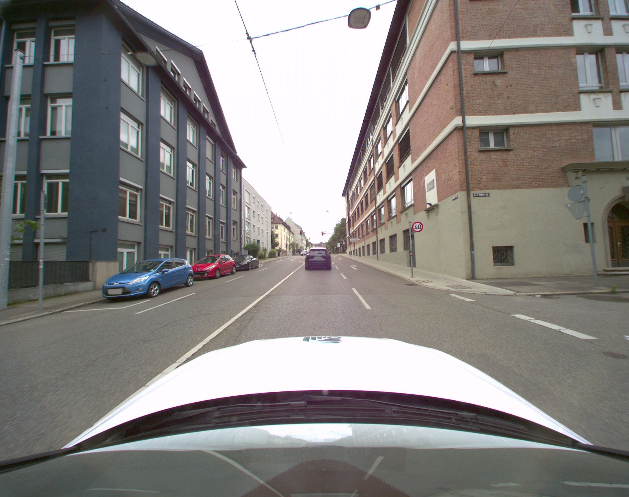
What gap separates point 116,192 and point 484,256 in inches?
711

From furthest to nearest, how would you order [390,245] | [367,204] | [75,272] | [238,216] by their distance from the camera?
[367,204] > [238,216] > [390,245] > [75,272]

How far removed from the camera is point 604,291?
24.8 feet

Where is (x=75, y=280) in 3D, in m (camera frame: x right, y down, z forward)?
(-10.41, 1.41, 10.06)

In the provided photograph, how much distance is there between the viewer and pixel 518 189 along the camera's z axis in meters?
10.8

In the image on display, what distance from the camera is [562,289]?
7.84 meters

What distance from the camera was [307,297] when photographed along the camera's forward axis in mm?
7529

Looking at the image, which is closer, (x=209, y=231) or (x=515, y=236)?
(x=515, y=236)

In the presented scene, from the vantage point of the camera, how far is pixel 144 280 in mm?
8678

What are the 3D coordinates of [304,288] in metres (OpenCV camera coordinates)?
(-0.57, 1.59, 9.18)

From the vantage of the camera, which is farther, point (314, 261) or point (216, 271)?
point (314, 261)

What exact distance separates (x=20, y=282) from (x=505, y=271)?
19.0m

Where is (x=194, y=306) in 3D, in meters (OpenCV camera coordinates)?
(-3.60, 1.70, 6.81)

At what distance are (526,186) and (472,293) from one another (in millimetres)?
6800

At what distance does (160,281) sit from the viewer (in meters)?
9.27

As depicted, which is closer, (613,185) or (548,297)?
(548,297)

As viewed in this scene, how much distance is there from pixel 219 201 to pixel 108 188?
1269 cm

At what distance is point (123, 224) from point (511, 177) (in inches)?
765

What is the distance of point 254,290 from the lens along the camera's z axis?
30.1ft

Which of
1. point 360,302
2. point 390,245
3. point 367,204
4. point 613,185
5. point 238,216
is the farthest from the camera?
point 367,204

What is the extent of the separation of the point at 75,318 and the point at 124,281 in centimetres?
226

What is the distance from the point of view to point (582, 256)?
10.5 metres

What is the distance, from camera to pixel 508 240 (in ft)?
35.1
